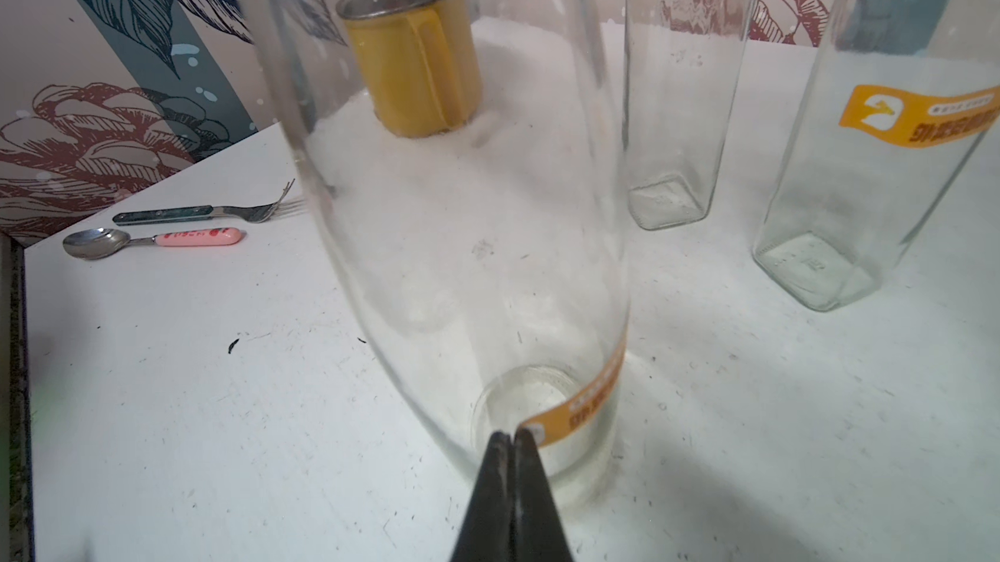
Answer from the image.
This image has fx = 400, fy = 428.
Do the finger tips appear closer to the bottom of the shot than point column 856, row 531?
no

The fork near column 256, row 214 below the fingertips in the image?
no

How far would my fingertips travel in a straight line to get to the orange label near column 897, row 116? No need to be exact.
18 centimeters

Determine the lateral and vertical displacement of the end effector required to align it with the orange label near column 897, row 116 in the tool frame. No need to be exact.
right: 15 centimeters, up: 5 centimeters

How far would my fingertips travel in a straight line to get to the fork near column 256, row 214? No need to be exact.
38 centimeters

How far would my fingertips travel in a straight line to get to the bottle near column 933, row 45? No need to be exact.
19 centimeters

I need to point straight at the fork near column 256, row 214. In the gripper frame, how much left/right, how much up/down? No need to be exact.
left: 24 centimeters, down: 7 centimeters

